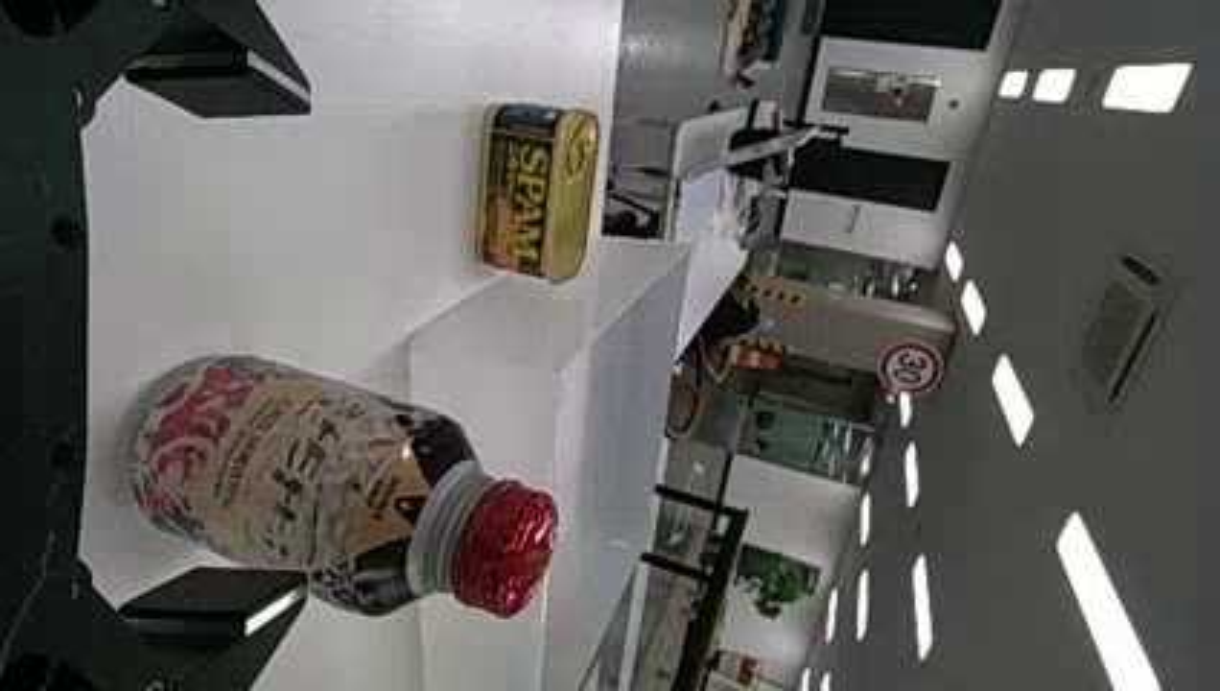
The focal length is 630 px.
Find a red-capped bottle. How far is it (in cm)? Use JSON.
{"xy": [315, 479], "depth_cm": 17.6}
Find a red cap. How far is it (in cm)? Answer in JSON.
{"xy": [504, 548], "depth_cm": 17.5}
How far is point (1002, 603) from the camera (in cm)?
438.7
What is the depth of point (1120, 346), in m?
3.639
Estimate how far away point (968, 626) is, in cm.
488.4
